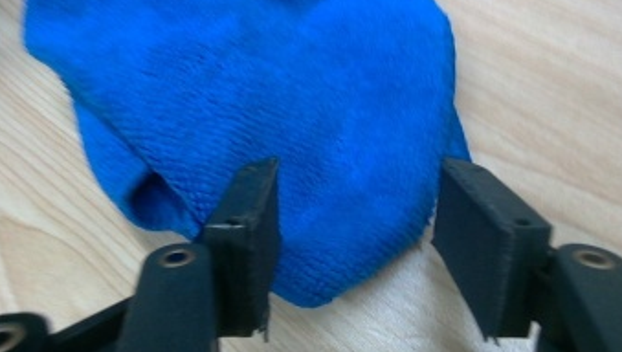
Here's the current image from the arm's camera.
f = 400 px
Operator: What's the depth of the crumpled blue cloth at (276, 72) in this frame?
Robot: 14.2 cm.
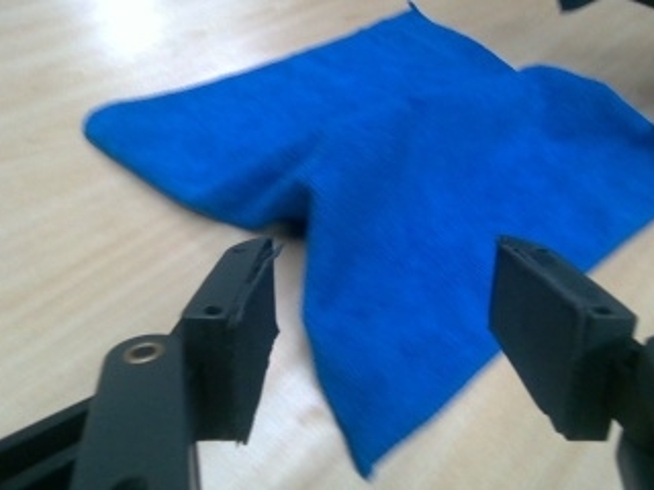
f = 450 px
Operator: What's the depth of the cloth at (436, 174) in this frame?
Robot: 25.3 cm.
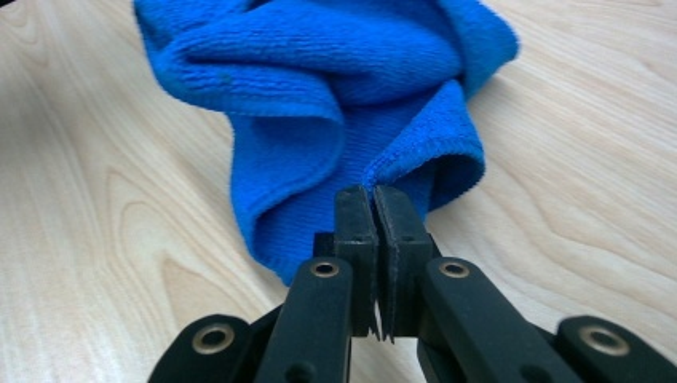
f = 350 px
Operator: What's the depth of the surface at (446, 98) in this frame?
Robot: 11.5 cm.
